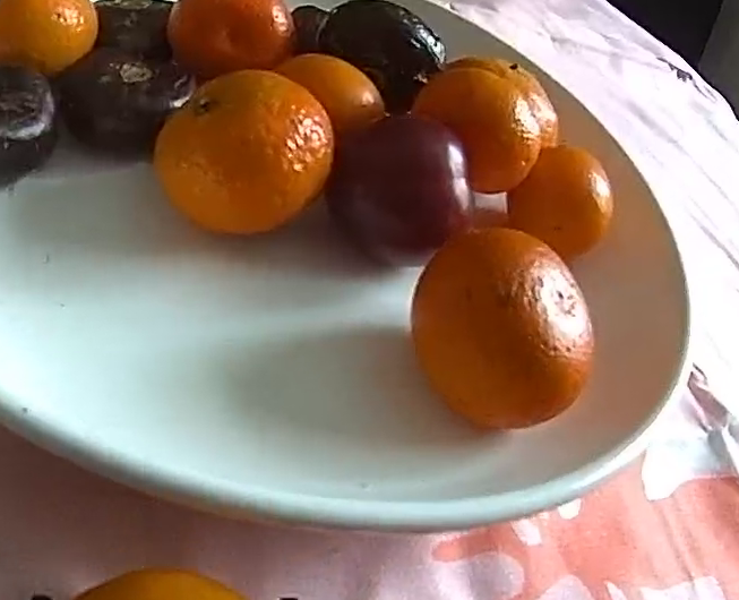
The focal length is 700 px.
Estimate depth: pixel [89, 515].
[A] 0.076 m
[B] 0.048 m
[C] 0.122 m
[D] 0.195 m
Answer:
C
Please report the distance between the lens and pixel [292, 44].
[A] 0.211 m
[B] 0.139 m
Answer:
A
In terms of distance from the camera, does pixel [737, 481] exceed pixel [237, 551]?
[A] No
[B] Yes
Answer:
B
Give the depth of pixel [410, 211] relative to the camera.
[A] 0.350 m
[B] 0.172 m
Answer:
B
